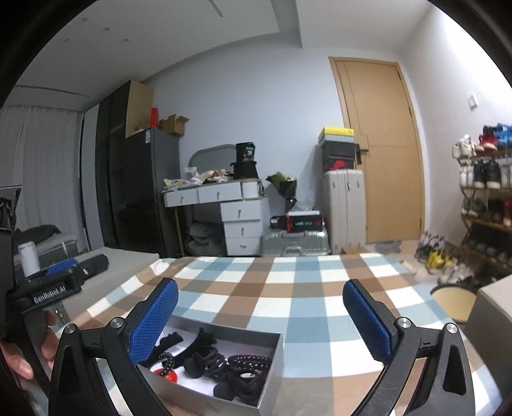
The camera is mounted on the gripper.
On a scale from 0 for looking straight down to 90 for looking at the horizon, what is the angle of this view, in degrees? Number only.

84

